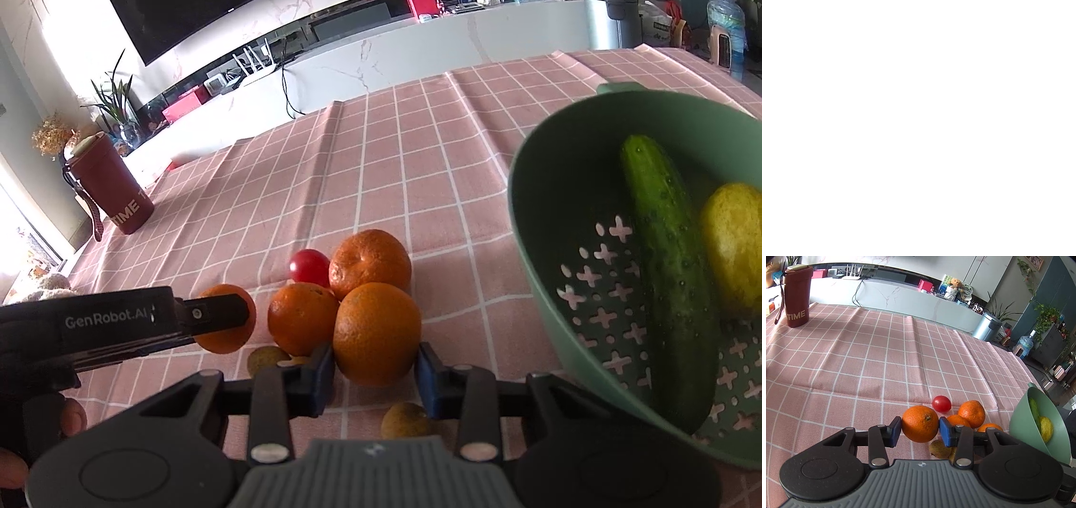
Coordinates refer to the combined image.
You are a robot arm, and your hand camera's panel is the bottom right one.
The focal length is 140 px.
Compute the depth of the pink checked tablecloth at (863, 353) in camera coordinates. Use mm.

255

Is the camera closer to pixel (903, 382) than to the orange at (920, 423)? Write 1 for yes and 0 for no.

0

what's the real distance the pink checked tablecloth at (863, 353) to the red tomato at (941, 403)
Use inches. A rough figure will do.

7

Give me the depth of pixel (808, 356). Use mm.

199

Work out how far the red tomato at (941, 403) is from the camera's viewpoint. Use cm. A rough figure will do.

21

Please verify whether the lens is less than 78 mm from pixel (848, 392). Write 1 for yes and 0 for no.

0

